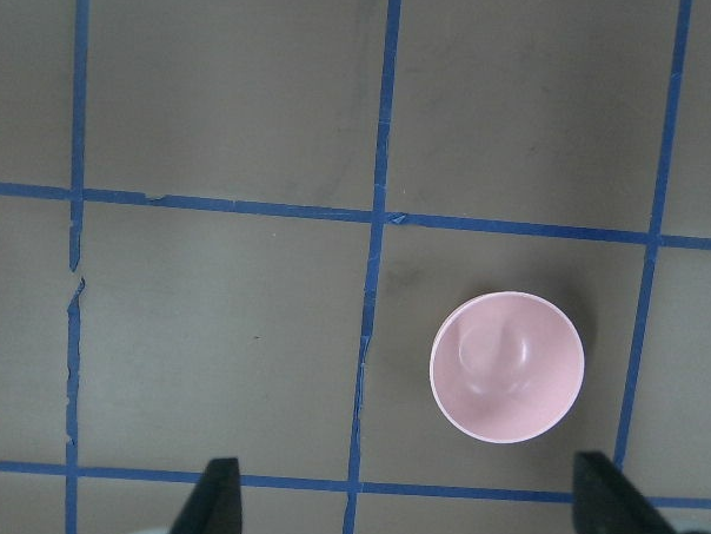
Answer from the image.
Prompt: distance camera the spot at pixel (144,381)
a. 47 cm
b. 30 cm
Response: a.

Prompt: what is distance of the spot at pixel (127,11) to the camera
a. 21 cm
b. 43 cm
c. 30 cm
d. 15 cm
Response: b.

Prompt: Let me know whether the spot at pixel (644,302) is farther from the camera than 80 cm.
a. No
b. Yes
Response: a.

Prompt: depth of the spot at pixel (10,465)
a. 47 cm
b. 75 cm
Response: a.

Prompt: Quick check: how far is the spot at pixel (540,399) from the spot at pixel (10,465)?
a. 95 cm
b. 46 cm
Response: b.

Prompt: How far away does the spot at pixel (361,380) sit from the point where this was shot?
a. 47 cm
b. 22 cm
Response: a.

